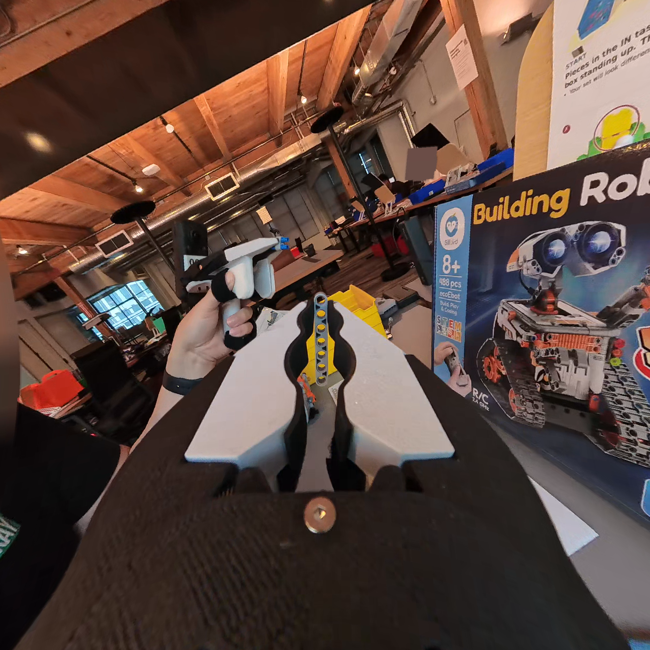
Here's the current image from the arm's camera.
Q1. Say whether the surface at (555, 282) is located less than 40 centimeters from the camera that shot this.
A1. yes

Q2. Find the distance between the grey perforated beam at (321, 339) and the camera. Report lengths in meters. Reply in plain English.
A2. Along the camera's viewing axis, the grey perforated beam at (321, 339) is 0.149 meters out.

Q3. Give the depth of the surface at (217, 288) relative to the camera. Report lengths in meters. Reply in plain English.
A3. Along the camera's viewing axis, the surface at (217, 288) is 0.321 meters out.

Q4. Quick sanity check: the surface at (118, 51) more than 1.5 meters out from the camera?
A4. yes

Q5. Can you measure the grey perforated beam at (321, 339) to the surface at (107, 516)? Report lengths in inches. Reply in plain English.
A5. Straight-line distance, the grey perforated beam at (321, 339) to the surface at (107, 516): 4.2 inches.

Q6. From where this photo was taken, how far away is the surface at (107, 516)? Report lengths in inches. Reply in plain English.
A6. The surface at (107, 516) has a depth from the camera of 2.1 inches.

